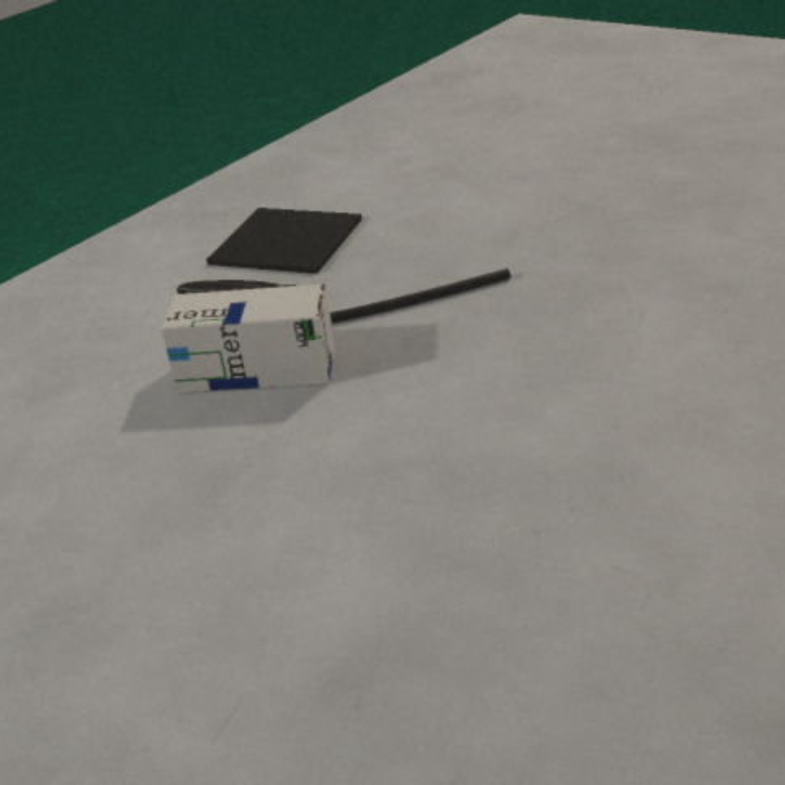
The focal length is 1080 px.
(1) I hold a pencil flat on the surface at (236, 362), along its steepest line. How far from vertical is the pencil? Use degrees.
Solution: 0
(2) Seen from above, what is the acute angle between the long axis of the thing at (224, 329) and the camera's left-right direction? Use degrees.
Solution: 2
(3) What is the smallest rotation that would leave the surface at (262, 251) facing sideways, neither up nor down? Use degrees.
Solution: 90
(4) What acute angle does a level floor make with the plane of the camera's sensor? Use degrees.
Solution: 56
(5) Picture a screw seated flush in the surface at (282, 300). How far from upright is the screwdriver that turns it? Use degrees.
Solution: 0
